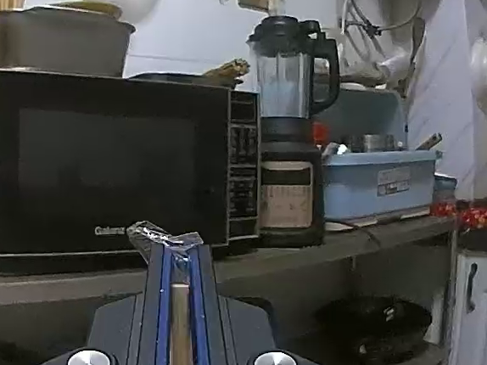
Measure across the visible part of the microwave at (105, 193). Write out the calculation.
True size: about 27.3 cm
Endpoints: (105, 77), (105, 264)
Size in pixels = 264 - 77 = 187 px
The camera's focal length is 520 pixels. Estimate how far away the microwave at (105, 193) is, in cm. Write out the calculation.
Depth = focal length * true size / size in pixels = 520 * 27.3 / 187 = 75.9 cm
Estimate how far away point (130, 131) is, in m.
0.762
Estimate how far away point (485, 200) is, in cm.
147.3
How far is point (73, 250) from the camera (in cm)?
71.3
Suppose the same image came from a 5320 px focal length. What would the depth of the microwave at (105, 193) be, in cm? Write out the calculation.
Depth = focal length * true size / size in pixels = 5320 * 27.3 / 187 = 776.7 cm
